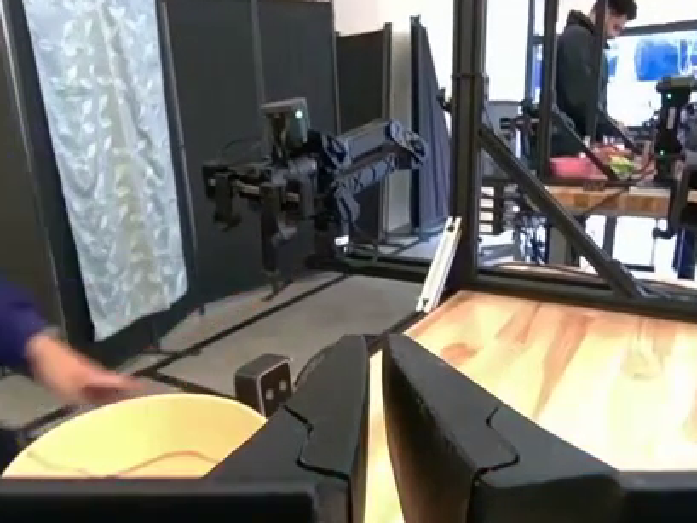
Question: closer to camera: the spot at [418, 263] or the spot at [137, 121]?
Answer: The spot at [418, 263].

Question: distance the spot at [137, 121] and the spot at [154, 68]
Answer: About 0.31 meters.

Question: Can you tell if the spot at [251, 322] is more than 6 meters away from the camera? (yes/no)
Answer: No.

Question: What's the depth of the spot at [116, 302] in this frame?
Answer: About 2.57 meters.

